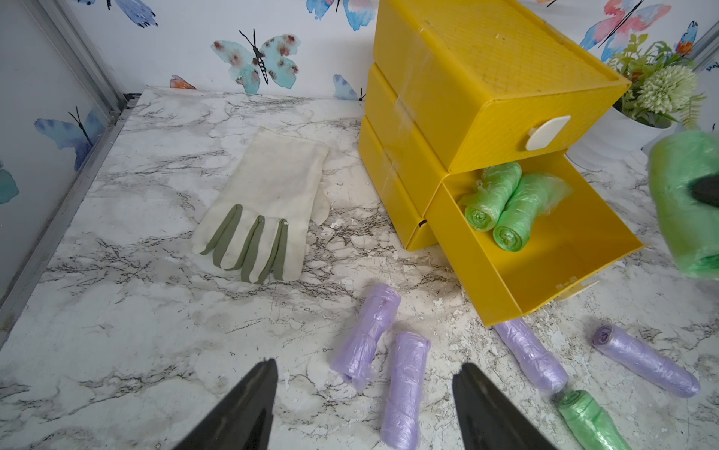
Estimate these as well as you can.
If the green roll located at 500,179 were picked up and set down at the pale rubber glove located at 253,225, it would have traveled across the image to the left.
direction to move the pale rubber glove to reach the bottom drawer located at 580,238, left or right: right
